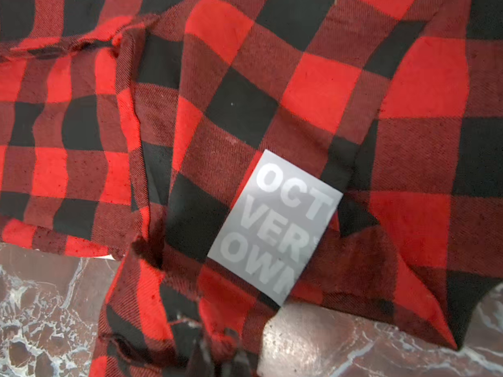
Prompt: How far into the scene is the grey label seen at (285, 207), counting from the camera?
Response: 0.160 m

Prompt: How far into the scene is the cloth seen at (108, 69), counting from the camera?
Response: 0.186 m

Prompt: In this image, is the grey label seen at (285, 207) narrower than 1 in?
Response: no

